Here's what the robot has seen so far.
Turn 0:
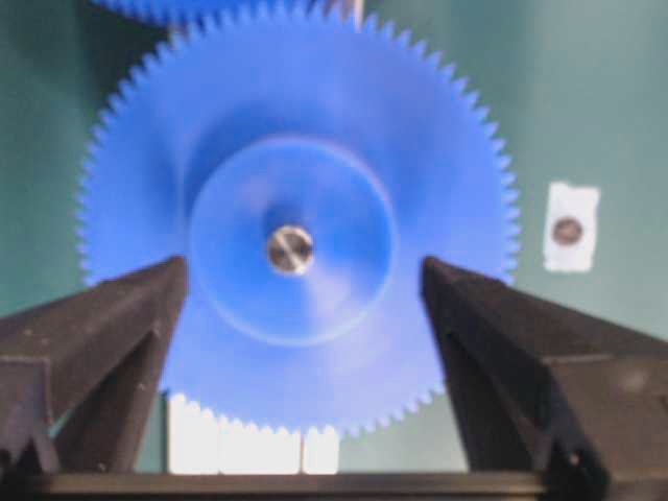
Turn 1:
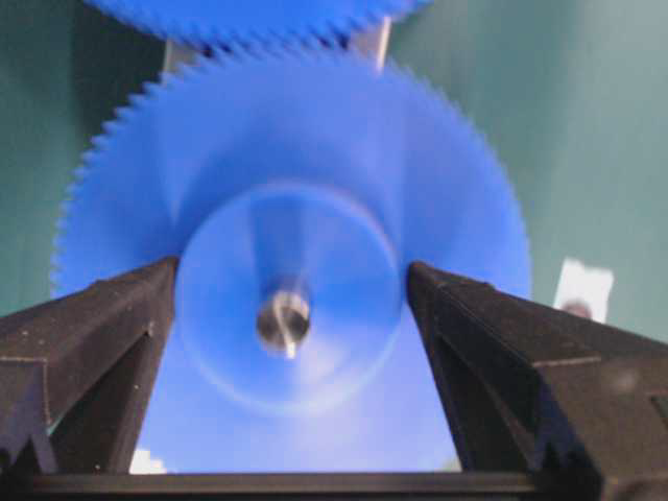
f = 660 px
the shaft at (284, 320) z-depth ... 152 millimetres.
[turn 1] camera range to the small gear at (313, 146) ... 148 millimetres.
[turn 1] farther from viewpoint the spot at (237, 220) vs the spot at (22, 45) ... The spot at (22, 45).
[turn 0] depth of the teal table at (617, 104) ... 233 millimetres.
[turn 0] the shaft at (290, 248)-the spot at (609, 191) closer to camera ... The shaft at (290, 248).
